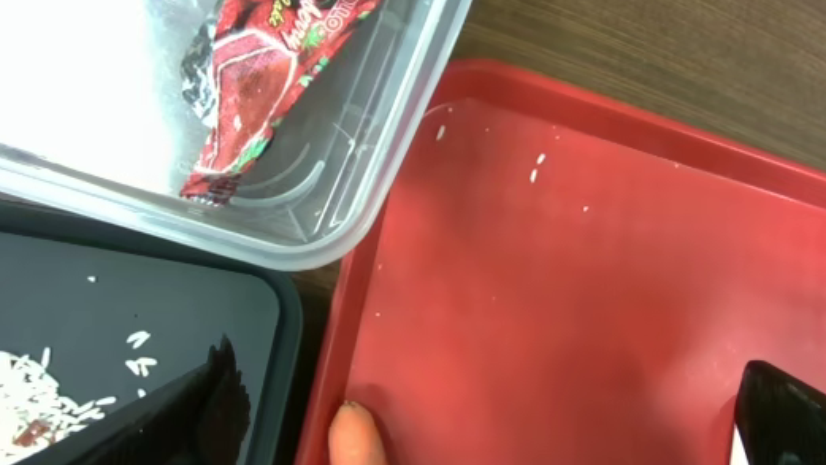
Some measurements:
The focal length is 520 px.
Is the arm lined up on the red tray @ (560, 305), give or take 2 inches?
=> nope
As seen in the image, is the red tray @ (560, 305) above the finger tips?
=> yep
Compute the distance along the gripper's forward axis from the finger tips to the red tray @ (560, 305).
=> 5.0 inches
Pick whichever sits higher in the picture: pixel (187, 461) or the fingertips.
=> the fingertips
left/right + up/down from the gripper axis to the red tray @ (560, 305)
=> right: 1.3 inches / down: 3.0 inches
